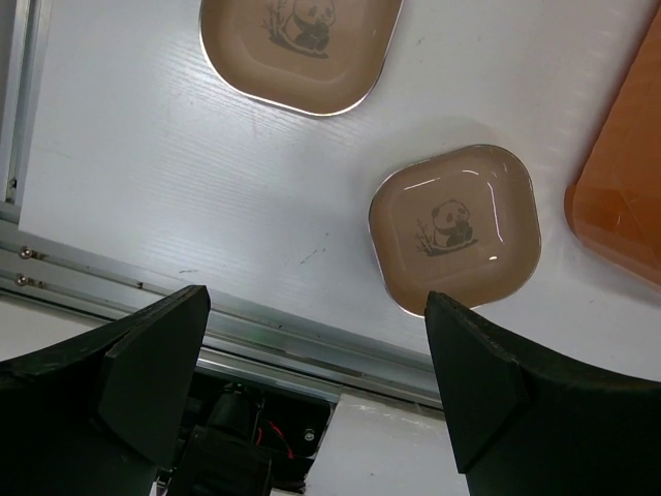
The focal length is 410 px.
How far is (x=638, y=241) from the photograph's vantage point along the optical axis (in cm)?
27.9

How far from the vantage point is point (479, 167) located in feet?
1.196

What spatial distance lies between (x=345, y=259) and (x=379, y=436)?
205 mm

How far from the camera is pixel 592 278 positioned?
1.329ft

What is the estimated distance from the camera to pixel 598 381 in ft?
0.212

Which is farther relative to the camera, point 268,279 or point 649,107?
point 268,279

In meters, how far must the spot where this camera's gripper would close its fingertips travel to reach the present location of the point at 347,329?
0.270

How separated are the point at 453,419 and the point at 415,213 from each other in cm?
28.1

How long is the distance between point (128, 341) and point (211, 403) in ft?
1.104

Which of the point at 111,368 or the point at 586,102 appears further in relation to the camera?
the point at 586,102

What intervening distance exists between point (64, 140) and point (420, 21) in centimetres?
32.1

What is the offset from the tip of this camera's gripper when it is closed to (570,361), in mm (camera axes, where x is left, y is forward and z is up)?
(-56, -66, -6)

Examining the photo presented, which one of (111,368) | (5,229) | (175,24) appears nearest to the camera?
(111,368)

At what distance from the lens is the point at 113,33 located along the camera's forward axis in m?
0.327

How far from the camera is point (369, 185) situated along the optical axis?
0.370 m

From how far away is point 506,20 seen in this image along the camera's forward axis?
334 mm

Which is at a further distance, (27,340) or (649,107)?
(27,340)

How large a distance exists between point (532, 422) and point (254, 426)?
363 millimetres

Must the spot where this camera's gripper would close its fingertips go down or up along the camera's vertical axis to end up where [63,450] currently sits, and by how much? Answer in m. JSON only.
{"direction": "down", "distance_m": 0.019}

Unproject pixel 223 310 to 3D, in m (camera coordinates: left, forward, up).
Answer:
(0.109, 0.414, -0.060)

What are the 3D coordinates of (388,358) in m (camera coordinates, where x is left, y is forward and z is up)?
(-0.061, 0.426, -0.112)

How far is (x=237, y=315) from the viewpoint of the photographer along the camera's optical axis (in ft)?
1.361

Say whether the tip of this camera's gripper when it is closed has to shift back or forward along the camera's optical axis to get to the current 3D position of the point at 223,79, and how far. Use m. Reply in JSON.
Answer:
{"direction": "forward", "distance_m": 0.162}

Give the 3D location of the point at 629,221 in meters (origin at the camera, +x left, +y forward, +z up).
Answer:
(-0.216, 0.289, 0.022)

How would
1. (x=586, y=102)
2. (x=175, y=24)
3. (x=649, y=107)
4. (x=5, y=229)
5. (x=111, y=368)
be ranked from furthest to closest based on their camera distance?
(x=5, y=229)
(x=586, y=102)
(x=175, y=24)
(x=649, y=107)
(x=111, y=368)

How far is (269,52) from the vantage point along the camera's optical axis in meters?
0.333

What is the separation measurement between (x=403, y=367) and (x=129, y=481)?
14.36 inches
